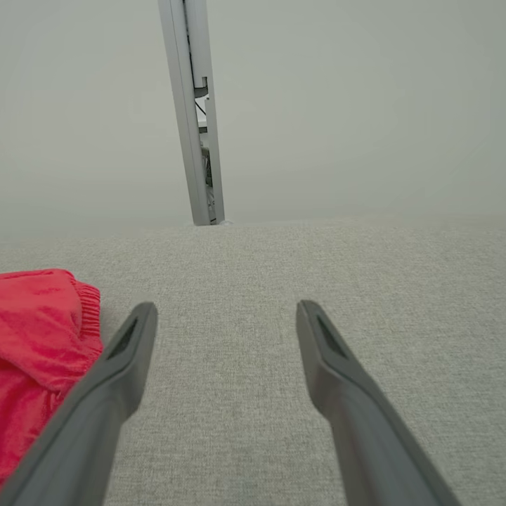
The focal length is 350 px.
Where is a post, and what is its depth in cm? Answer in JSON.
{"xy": [193, 113], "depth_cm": 62.2}
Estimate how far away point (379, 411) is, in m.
0.071
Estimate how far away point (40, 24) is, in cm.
55.4
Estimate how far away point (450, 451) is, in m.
0.163
